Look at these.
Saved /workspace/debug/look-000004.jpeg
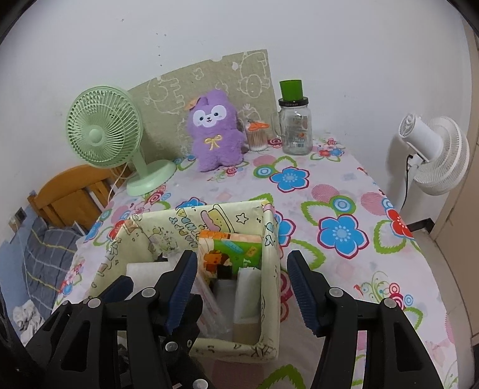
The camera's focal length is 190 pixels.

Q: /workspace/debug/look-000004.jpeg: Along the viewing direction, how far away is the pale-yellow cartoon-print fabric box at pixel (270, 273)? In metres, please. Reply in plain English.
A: The depth is 0.141 m.
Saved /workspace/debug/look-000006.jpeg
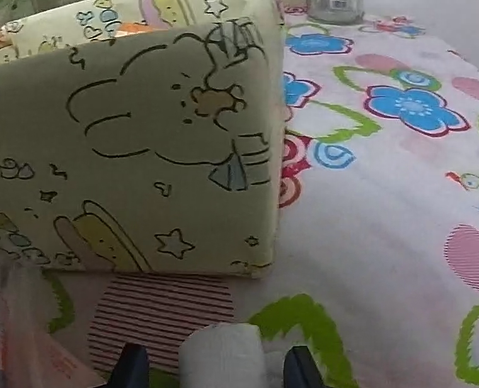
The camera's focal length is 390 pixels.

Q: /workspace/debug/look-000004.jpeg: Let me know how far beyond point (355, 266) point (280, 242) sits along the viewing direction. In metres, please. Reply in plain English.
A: Close to 0.065 m.
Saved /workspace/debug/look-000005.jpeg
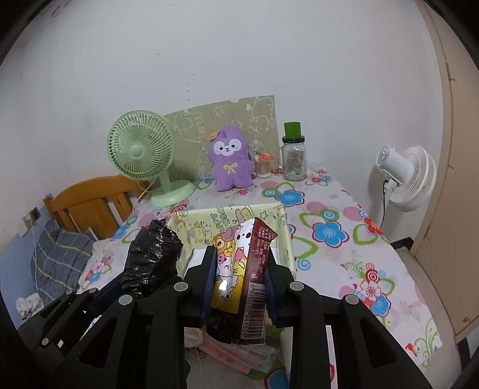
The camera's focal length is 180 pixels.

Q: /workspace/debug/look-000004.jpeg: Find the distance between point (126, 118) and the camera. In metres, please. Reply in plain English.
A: Maybe 0.361 m.
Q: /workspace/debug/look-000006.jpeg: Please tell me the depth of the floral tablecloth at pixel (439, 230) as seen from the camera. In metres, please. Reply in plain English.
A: 0.171 m or so.
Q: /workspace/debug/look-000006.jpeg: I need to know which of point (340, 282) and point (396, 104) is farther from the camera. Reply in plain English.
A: point (396, 104)
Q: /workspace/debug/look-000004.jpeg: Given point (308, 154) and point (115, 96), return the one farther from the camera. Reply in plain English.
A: Point (308, 154) is deeper.
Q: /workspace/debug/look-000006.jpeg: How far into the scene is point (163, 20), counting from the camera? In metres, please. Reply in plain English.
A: The camera is 0.230 m from point (163, 20).
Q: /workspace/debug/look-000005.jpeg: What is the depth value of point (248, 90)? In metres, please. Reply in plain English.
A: Roughly 0.572 m from the viewpoint.
